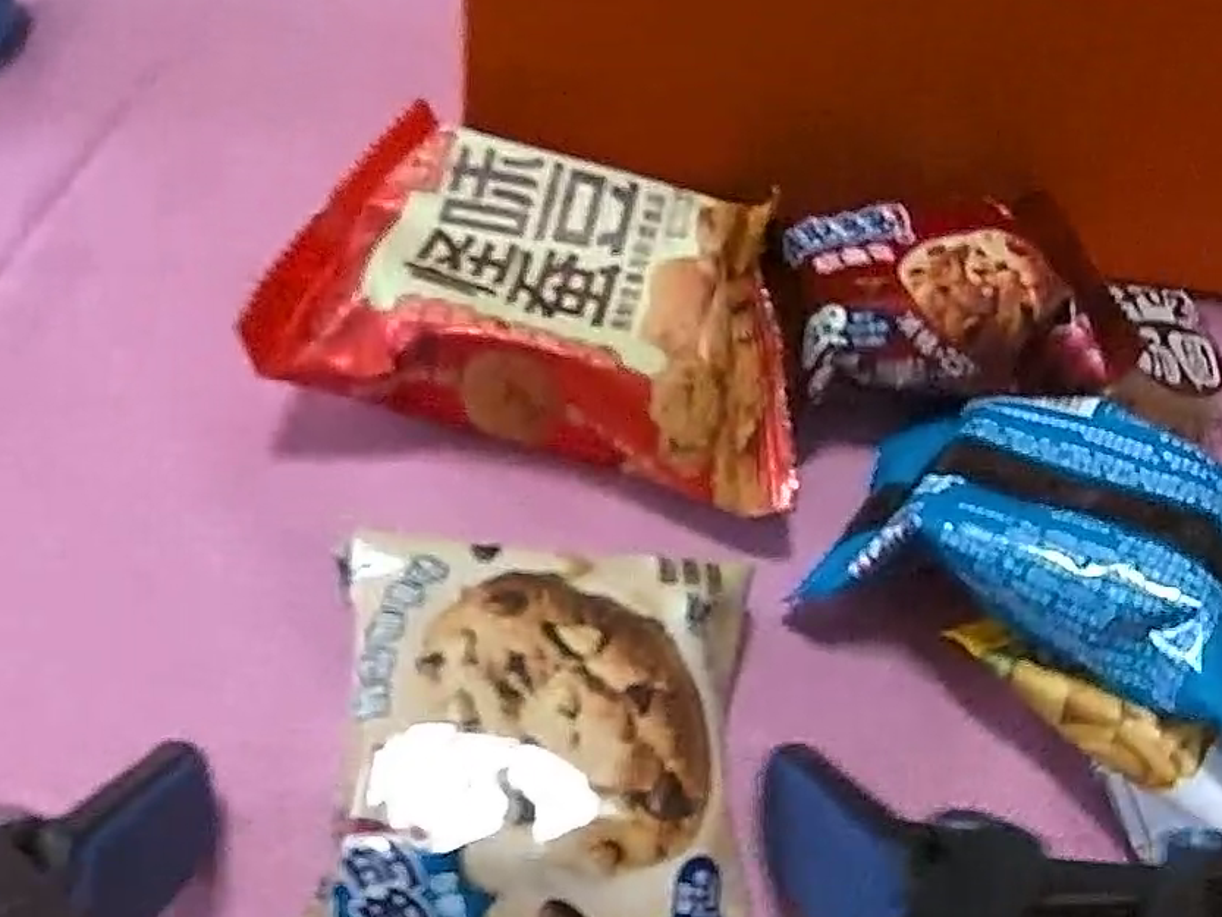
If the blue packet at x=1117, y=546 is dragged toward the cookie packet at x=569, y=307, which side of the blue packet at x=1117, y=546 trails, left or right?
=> Right.
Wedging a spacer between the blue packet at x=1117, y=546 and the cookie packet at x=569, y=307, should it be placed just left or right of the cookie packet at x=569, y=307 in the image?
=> Right.
